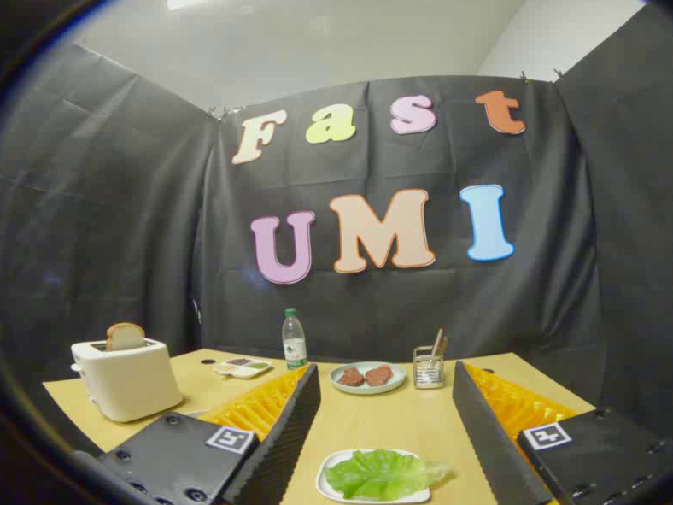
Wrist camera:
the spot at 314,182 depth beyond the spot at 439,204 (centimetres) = 18.0
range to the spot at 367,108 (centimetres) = 117.2
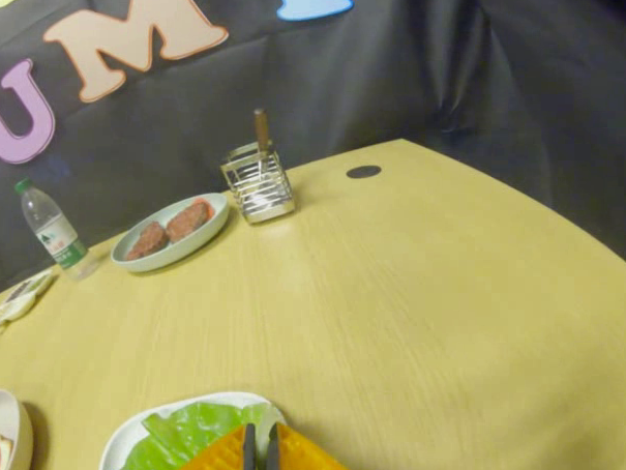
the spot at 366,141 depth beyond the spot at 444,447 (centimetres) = 62.6
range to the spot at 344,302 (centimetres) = 29.2
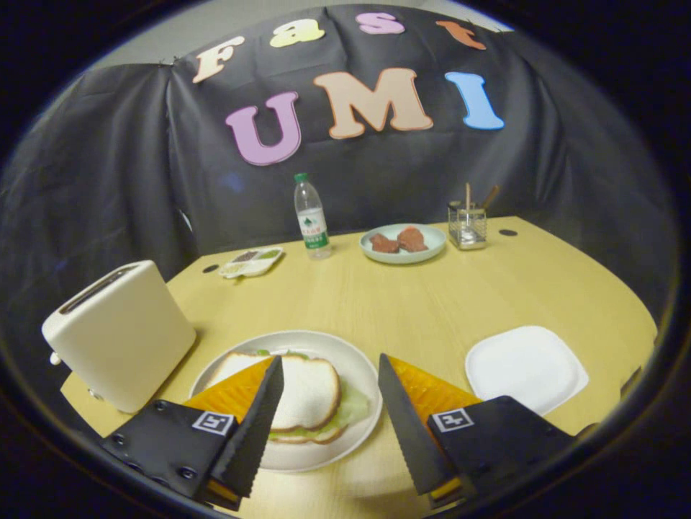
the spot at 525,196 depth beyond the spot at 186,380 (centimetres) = 45.5
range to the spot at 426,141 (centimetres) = 73.1
